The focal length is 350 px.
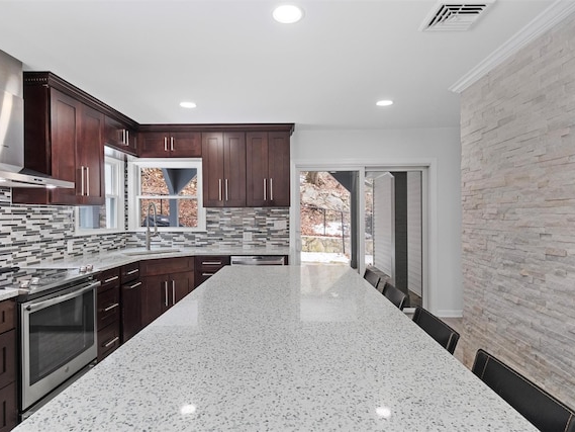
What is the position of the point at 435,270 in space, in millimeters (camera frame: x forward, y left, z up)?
(4513, -1916, -708)

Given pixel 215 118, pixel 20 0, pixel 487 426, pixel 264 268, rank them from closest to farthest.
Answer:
pixel 487 426, pixel 20 0, pixel 264 268, pixel 215 118

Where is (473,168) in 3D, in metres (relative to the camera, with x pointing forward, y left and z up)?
(2.71, -1.45, 0.37)

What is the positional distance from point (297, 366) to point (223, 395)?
0.22m

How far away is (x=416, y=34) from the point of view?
202 centimetres

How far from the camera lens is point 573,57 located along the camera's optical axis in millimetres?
1747

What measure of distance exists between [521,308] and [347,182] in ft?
9.27

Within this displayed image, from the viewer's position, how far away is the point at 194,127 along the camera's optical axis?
4112mm

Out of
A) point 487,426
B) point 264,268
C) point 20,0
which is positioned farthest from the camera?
point 264,268

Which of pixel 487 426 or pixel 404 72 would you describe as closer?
pixel 487 426

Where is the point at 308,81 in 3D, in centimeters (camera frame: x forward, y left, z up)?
(274, -17, 106)

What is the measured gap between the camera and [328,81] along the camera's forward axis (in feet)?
9.02

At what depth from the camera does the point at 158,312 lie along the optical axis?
372cm

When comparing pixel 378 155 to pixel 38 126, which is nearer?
pixel 38 126

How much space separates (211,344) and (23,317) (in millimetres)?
1629

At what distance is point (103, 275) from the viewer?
2.92 meters

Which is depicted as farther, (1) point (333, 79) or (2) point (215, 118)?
(2) point (215, 118)

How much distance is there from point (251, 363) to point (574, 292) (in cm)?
173

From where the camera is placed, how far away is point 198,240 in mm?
4499

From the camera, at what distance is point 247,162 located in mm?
4131

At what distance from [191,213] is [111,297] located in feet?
5.49

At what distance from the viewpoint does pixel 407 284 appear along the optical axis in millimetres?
4789

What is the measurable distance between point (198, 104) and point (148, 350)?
274 centimetres
